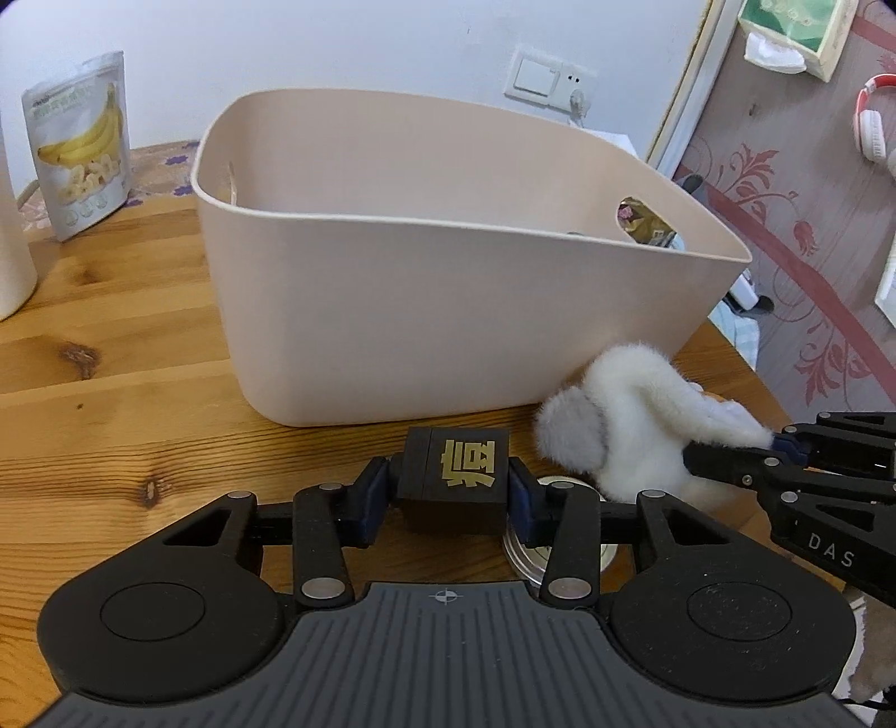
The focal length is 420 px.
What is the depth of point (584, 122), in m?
0.639
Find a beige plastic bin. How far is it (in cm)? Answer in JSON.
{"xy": [396, 261], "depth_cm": 11.8}
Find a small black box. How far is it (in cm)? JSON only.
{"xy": [452, 481], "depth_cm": 13.1}
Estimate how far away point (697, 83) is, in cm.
58.4
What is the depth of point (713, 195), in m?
0.657
